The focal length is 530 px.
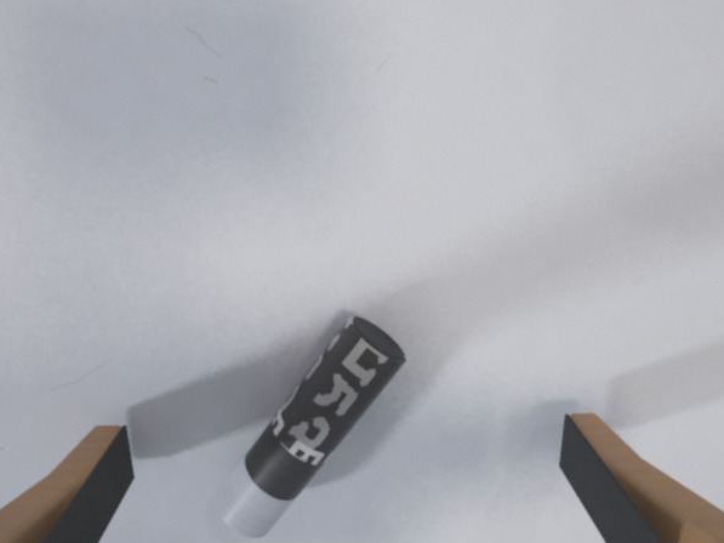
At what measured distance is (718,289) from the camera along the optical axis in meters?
0.118

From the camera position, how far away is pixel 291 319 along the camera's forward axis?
113 mm

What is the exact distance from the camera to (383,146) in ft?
0.341

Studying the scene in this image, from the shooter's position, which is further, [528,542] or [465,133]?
[528,542]

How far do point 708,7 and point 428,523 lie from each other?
0.124m

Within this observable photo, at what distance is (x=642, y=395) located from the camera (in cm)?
12.4

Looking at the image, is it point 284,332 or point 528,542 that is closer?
point 284,332

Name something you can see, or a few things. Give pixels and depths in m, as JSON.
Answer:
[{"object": "battery", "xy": [309, 427], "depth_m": 0.105}]

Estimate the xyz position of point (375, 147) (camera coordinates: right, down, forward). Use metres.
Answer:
(0.003, -0.024, 0.104)

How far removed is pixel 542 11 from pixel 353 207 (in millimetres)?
51

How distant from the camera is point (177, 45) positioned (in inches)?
3.79

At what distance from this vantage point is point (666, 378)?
12.3cm

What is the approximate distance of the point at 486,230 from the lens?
0.110 metres

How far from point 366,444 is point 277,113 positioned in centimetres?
7.5

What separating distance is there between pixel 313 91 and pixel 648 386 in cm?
9.9

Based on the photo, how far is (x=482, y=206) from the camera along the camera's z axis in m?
0.109

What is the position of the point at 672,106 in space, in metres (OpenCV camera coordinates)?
(0.061, -0.033, 0.106)
